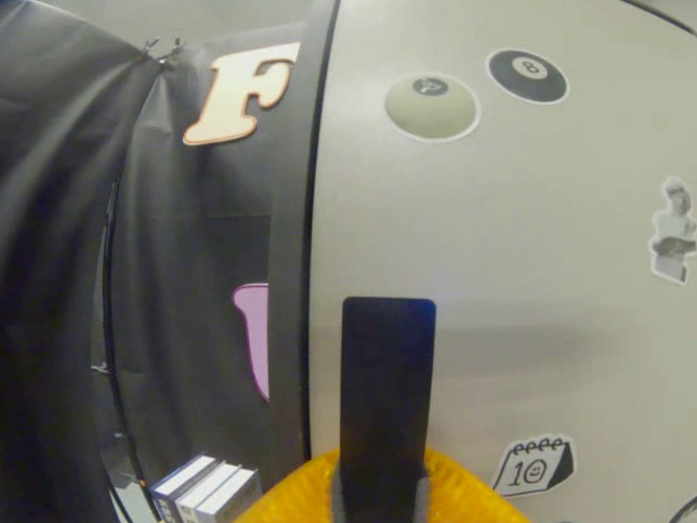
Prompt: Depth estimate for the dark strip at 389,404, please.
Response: 10.0cm

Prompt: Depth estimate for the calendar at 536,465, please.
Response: 12.5cm

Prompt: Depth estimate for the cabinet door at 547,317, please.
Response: 13.5cm

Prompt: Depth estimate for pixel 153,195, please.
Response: 71.7cm

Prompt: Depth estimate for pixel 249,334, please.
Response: 62.8cm

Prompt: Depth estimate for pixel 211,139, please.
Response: 71.5cm

